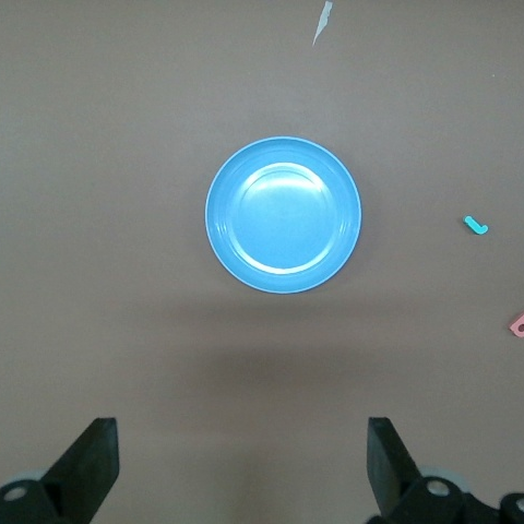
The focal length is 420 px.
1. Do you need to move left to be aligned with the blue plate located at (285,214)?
no
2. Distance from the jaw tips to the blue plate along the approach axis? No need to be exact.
40 cm
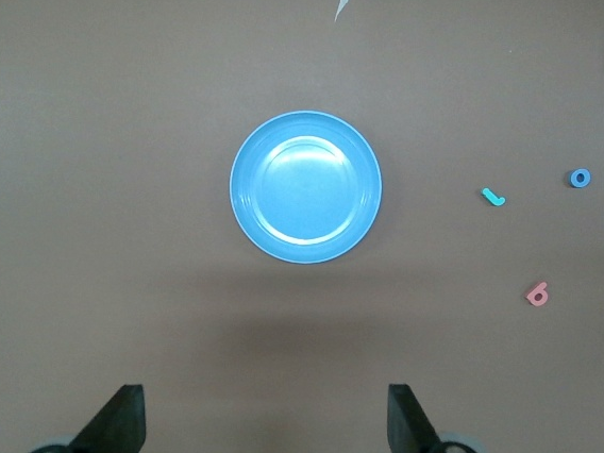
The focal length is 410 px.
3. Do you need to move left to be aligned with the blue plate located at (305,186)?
no
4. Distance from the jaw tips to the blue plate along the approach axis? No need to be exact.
40 cm
